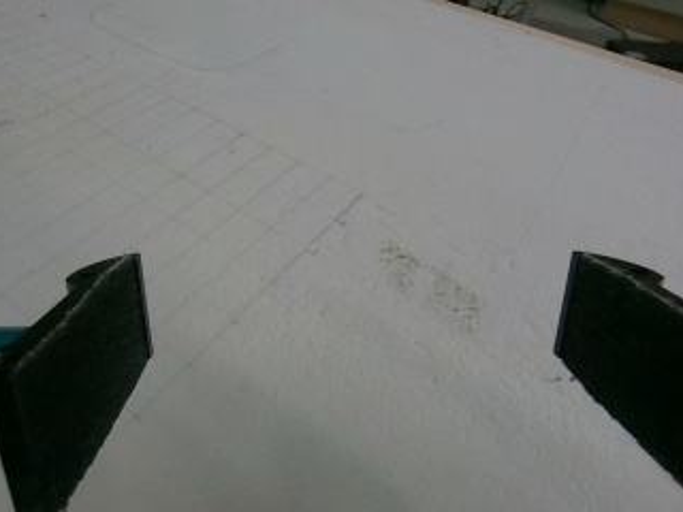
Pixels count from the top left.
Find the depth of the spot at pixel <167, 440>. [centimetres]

From where the picture was taken, the spot at pixel <167, 440> is about 14.4 centimetres away.

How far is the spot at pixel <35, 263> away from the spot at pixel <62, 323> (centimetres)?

Straight-line distance, the spot at pixel <35, 263> to the spot at pixel <62, 323>: 14.8 centimetres.

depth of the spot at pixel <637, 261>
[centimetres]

From where the picture was taken, the spot at pixel <637, 261> is about 22.8 centimetres away.

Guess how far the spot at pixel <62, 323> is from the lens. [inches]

The spot at pixel <62, 323> is at a depth of 2.5 inches.

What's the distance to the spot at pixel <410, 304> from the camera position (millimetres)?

The distance from the camera to the spot at pixel <410, 304> is 194 millimetres.

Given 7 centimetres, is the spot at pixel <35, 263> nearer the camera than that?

No.

